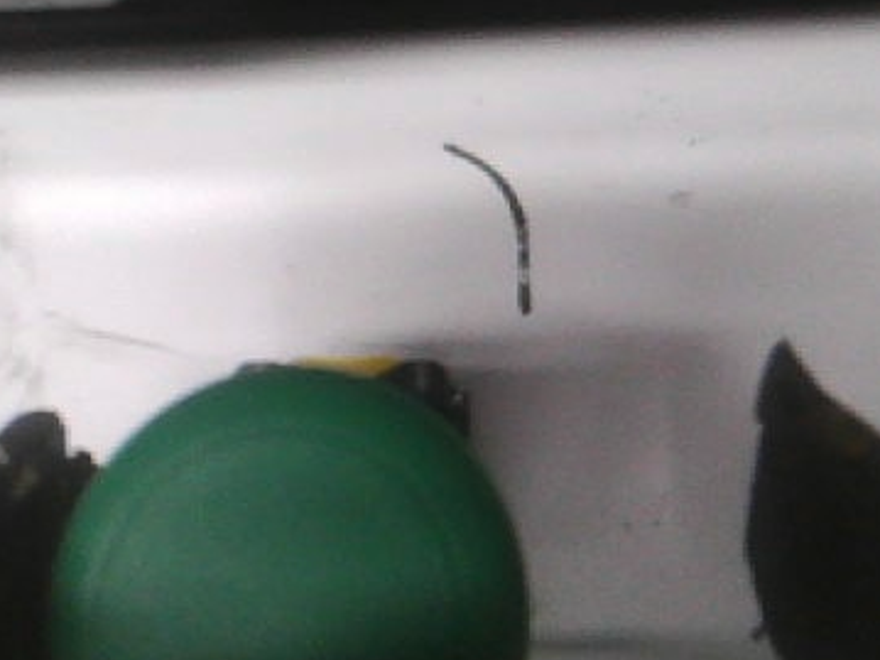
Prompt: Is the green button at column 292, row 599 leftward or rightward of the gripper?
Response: left

